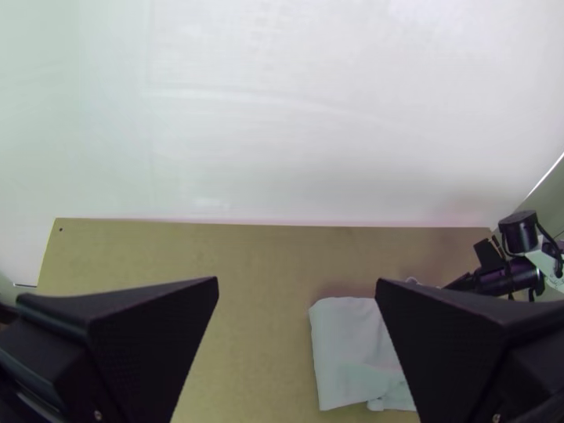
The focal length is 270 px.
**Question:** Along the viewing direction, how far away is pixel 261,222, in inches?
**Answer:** About 20.6 inches from the camera.

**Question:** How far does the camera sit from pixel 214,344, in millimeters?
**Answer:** Around 355 millimeters.

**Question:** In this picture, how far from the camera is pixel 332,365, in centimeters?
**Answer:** Looks like 35.2 centimeters.

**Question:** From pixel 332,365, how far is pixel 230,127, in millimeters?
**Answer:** It's about 378 millimeters.

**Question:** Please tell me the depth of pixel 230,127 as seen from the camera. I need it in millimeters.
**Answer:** Roughly 367 millimeters from the viewpoint.

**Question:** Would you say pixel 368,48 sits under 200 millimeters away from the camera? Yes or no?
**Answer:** No.

